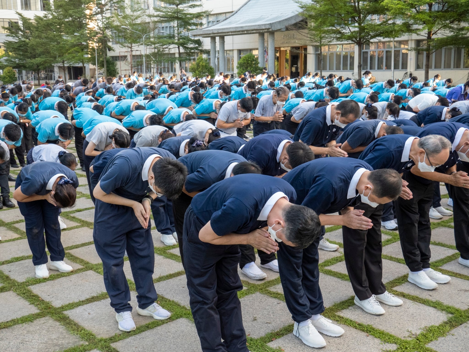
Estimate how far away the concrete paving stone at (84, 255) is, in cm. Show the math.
Opposite edges: (67, 251), (94, 244)
Actual size ≈ 30.5 cm
Size in pixels = √((94 − 67)² + (251 − 244)²) = 28 px
Focal length ≈ 470 px
Depth = focal length × actual size / size in pixels = 470 × 30.5 / 28 = 512.0 cm
